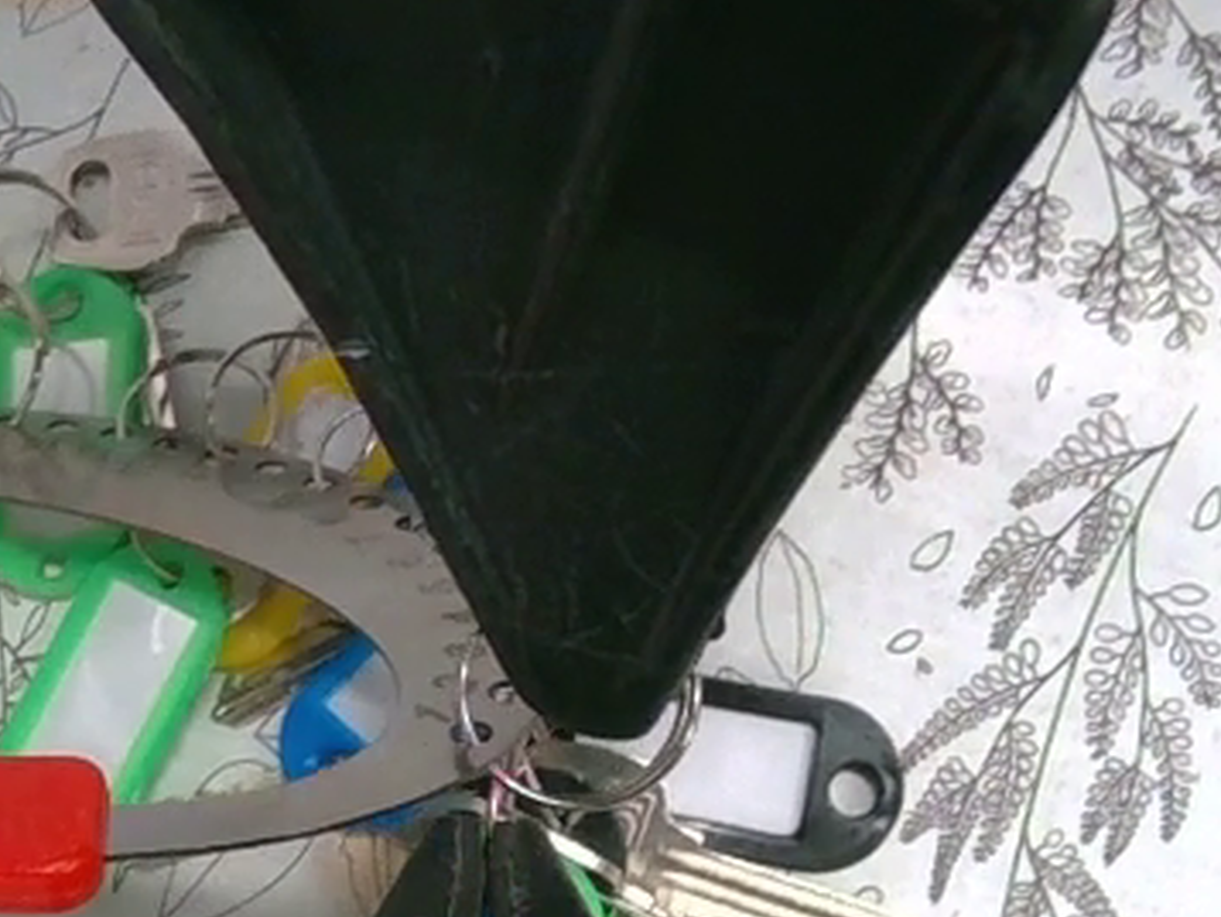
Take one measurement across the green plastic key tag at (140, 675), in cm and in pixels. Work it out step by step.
True size ~ 2.1 cm
Opposite edges: (60, 634), (197, 704)
Size in pixels = sqrt((197 - 60)**2 + (704 - 634)**2) = 154 px
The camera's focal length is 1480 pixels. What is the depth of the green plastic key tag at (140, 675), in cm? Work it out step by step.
Depth = focal length * true size / size in pixels = 1480 * 2.1 / 154 = 20.2 cm
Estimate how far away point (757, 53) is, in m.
0.084
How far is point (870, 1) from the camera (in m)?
0.078
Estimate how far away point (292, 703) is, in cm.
19.2
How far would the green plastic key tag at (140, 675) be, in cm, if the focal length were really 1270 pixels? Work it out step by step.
Depth = focal length * true size / size in pixels = 1270 * 2.1 / 154 = 17.3 cm
